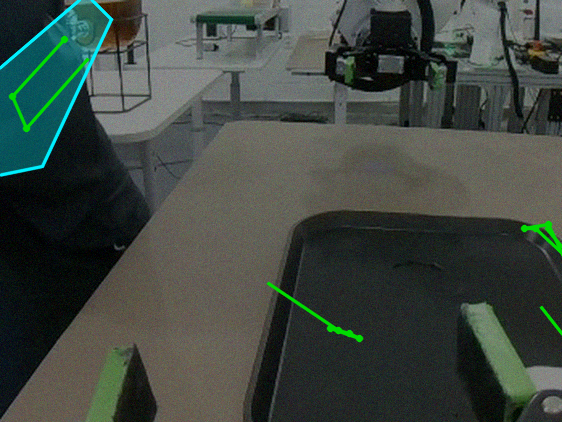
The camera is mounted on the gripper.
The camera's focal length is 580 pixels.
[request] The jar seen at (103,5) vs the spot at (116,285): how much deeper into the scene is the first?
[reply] The jar seen at (103,5) is farther by 47cm.
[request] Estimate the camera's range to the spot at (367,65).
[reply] Somewhere near 70cm.
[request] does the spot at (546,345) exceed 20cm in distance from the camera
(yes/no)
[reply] Yes
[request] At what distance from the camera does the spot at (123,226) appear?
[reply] Around 58cm.
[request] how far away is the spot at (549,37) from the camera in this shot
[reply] Roughly 257cm.
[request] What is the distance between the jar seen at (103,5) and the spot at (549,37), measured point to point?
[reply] roughly 235cm
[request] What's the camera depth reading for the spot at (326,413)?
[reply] Approximately 35cm.
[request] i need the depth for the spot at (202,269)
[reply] 51cm.
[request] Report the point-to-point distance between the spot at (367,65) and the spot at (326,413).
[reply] About 47cm, straight-line.
